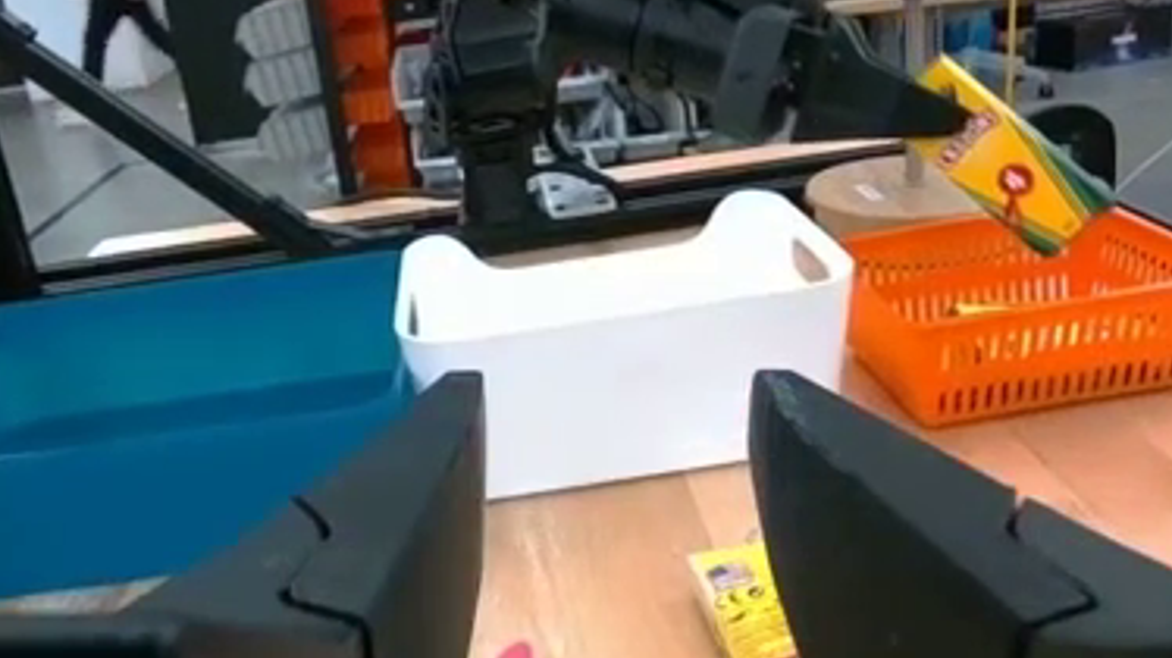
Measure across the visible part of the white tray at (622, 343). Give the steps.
Actual span ≈ 17.8 cm
Edges: (415, 375), (847, 312)
Apparent span = √((847 - 415)² + (375 - 312)²) = 437 px
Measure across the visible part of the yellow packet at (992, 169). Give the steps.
Actual span ≈ 3.9 cm
Edges: (971, 195), (1029, 125)
Apparent span = √((1029 - 971)² + (195 - 125)²) = 91 px
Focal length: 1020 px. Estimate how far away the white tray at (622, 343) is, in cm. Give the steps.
Depth = focal length × actual span / apparent span = 1020 × 17.8 / 437 = 41.5 cm
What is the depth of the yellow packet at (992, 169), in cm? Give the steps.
Depth = focal length × actual span / apparent span = 1020 × 3.9 / 91 = 43.7 cm
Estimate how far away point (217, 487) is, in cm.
39.5
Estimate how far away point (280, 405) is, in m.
0.544
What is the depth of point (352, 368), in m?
0.565
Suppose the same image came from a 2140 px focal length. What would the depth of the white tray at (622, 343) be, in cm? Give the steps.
Depth = focal length × actual span / apparent span = 2140 × 17.8 / 437 = 87.2 cm
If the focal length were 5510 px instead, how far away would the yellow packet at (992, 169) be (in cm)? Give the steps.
Depth = focal length × actual span / apparent span = 5510 × 3.9 / 91 = 236.1 cm
